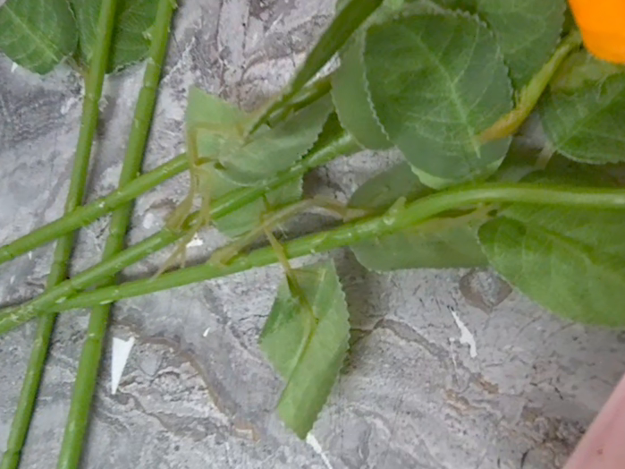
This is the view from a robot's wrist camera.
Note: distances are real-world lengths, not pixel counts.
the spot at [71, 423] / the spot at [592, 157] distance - 188 mm.
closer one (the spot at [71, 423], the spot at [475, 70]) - The spot at [475, 70].
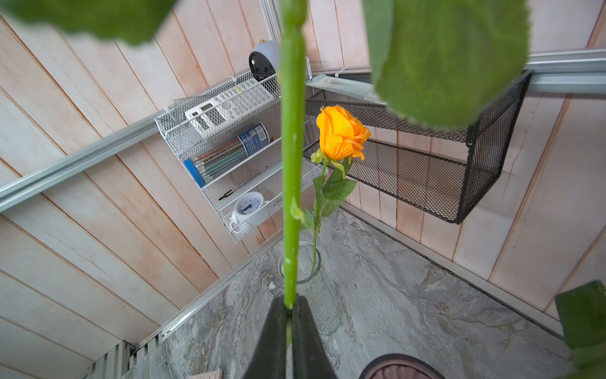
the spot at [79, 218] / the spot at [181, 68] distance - 364 mm.
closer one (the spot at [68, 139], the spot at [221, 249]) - The spot at [68, 139].
